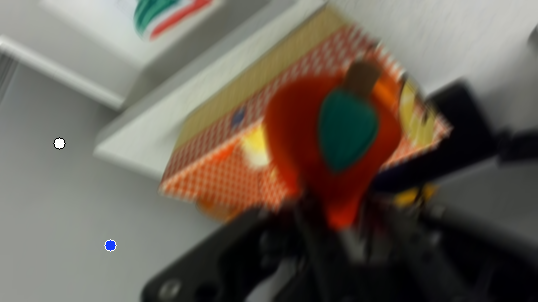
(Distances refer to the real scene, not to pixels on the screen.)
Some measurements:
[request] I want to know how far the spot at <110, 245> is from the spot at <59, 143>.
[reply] around 0.180 meters
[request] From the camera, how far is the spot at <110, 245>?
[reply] around 0.485 meters
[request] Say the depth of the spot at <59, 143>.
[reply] around 0.485 meters
